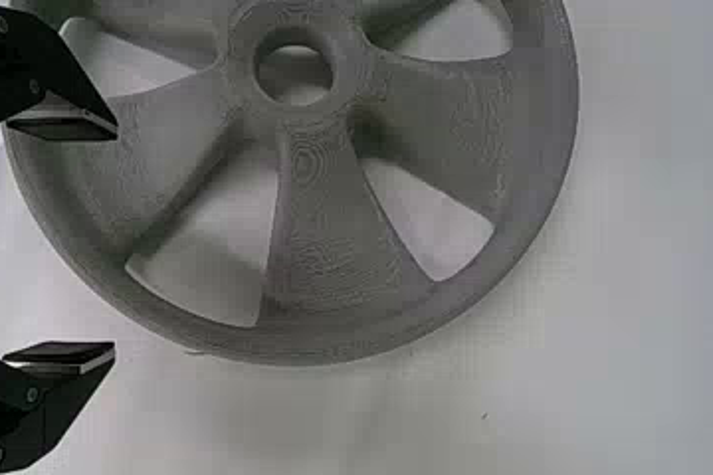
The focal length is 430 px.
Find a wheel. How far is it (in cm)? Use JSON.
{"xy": [478, 115], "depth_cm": 23.4}
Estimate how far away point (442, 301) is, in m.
0.201
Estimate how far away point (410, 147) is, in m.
0.239
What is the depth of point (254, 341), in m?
0.196
